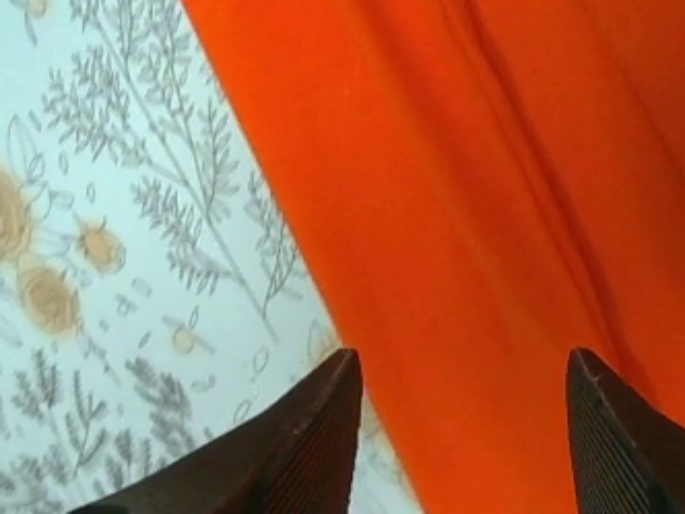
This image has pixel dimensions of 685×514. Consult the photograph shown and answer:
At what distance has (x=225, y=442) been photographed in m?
0.103

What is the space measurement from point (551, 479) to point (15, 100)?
0.241 m

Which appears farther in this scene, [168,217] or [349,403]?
[168,217]

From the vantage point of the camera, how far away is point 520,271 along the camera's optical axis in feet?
0.799

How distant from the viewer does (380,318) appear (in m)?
0.272

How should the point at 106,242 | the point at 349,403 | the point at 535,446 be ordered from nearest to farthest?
the point at 349,403 → the point at 535,446 → the point at 106,242

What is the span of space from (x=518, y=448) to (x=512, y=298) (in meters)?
0.052

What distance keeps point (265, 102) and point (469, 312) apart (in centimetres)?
9.5

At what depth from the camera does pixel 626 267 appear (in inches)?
9.12

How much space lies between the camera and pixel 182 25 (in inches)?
11.15

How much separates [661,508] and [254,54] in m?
0.219

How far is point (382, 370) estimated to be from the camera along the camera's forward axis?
27.8cm

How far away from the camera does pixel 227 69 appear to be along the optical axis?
0.272m

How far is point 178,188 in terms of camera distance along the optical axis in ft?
0.991

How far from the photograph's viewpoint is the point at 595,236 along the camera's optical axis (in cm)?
23.3

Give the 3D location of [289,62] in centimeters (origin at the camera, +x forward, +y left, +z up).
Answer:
(26.2, 1.6, 6.1)

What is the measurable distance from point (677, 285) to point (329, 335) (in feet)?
0.399

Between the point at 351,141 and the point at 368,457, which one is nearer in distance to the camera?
the point at 351,141

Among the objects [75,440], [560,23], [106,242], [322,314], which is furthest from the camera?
[75,440]

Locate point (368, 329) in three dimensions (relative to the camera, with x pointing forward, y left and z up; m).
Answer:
(0.276, -0.009, -0.024)

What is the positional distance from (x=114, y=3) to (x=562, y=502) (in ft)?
0.747

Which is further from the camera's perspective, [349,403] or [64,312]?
[64,312]

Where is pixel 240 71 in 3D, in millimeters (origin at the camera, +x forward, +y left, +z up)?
(270, 32, 60)
